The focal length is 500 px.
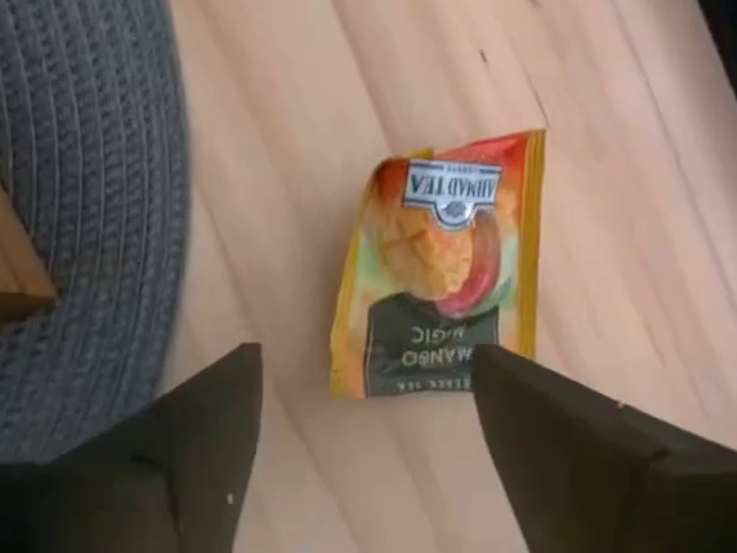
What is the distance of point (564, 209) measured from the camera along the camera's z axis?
163 millimetres

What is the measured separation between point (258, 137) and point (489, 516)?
126 millimetres

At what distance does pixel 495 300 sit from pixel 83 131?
11.9cm

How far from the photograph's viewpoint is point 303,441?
13.1 centimetres

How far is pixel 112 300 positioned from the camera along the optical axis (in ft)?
0.388

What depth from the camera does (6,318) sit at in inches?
4.11

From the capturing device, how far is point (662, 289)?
171mm

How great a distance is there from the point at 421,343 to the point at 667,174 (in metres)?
0.108

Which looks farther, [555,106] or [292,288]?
[555,106]

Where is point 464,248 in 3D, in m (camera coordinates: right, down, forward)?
(0.026, -0.008, 0.138)

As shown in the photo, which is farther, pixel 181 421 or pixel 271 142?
pixel 271 142

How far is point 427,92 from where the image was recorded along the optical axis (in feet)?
0.498

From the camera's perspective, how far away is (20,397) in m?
0.110

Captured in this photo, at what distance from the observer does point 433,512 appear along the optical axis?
0.141 m

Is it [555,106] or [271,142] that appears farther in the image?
[555,106]

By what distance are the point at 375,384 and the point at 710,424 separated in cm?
11.9

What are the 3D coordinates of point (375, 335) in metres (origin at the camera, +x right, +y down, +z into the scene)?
(0.001, 0.016, 0.133)
